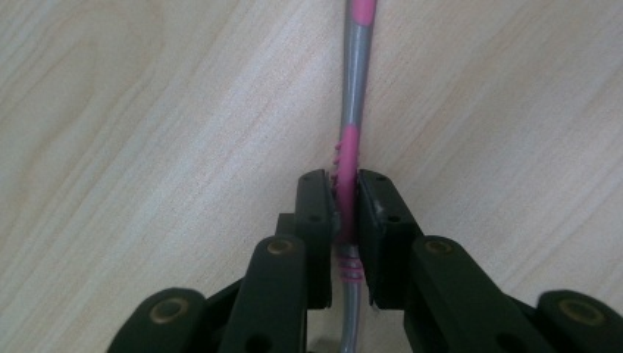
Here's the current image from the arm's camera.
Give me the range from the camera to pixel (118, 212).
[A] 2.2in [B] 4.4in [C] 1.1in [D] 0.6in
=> B
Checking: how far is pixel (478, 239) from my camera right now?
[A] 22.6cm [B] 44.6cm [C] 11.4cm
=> C
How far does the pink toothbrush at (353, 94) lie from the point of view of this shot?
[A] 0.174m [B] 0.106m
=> B
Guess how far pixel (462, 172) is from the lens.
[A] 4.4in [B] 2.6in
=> A
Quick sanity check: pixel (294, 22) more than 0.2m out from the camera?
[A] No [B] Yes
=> A
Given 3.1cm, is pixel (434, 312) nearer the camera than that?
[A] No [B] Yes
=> A
